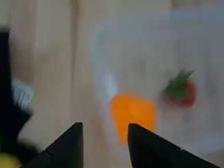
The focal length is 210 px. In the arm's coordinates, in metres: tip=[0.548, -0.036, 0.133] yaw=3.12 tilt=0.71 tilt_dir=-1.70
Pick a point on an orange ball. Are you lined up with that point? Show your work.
Orange ball: at (133, 112)
Spot straight below the gripper: (86, 157)
Error right in the image ~ 0.042 m
Error up in the image ~ 0.039 m
Image right, in the arm's axes = (cos(yaw), sin(yaw)) = (cos(3.12), sin(3.12)) = (-1.000, 0.022)
Image up, in the arm's axes = (-sin(yaw), cos(yaw)) = (-0.022, -1.000)
Move = error right * image right + error up * image up = 0.042 * (-1.000, 0.022) + 0.039 * (-0.022, -1.000) = (-0.043, -0.038) m
New position = tip + move = (0.548, -0.036) + (-0.043, -0.038) = (0.505, -0.074) m
Length of the move = sqrt((-0.043)**2 + (-0.038)**2) = 0.057 m
Lined up (within 0.02 m)? 0.057 >= 0.02, so no
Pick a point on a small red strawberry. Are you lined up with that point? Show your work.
Small red strawberry: at (181, 91)
Spot straight below the gripper: (86, 157)
Error right in the image ~ 0.106 m
Error up in the image ~ 0.071 m
Image right, in the arm's axes = (cos(yaw), sin(yaw)) = (cos(3.12), sin(3.12)) = (-1.000, 0.022)
Image up, in the arm's axes = (-sin(yaw), cos(yaw)) = (-0.022, -1.000)
Move = error right * image right + error up * image up = 0.106 * (-1.000, 0.022) + 0.071 * (-0.022, -1.000) = (-0.108, -0.069) m
New position = tip + move = (0.548, -0.036) + (-0.108, -0.069) = (0.440, -0.105) m
Length of the move = sqrt((-0.108)**2 + (-0.069)**2) = 0.128 m
Lined up (within 0.02 m)? 0.128 >= 0.02, so no
